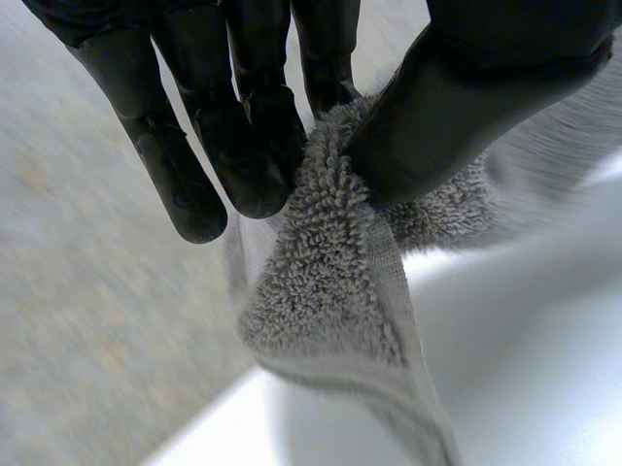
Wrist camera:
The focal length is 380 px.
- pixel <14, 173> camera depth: 48.2 cm
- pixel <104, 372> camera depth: 51.0 cm
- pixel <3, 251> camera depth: 47.3 cm
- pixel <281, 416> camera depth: 46.4 cm
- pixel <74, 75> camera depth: 51.6 cm
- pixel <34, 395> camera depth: 47.7 cm
